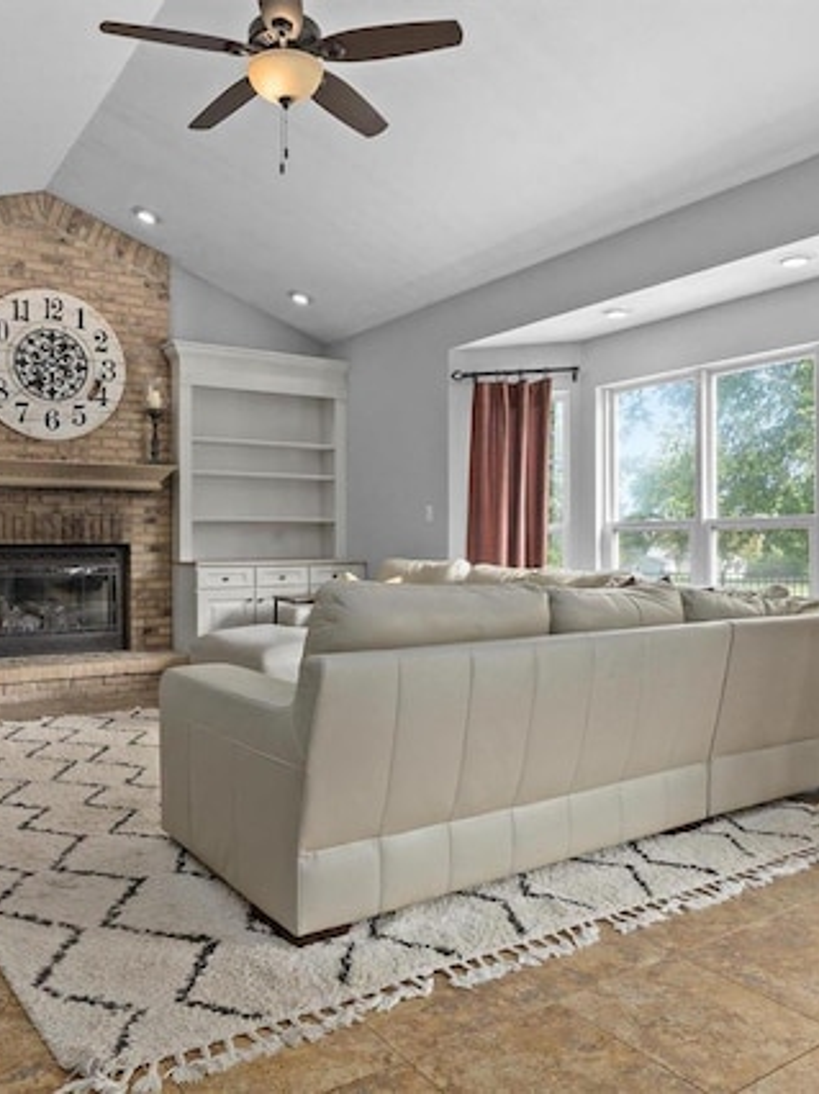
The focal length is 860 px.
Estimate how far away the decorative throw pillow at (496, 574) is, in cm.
511.3
